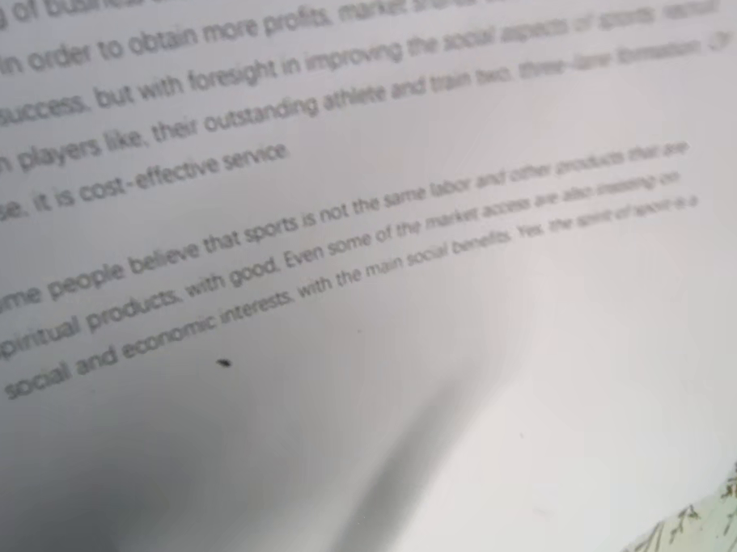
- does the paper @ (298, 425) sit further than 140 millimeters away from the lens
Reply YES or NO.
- NO
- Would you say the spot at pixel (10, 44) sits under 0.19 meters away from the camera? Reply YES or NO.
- YES
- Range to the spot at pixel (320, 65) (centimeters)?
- The spot at pixel (320, 65) sits about 10.1 centimeters away.
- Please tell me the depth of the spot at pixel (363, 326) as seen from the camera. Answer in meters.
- Looks like 0.110 meters.
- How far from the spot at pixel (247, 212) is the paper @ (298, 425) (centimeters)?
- ~4.0 centimeters
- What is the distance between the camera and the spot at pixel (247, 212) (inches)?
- Roughly 3.9 inches.
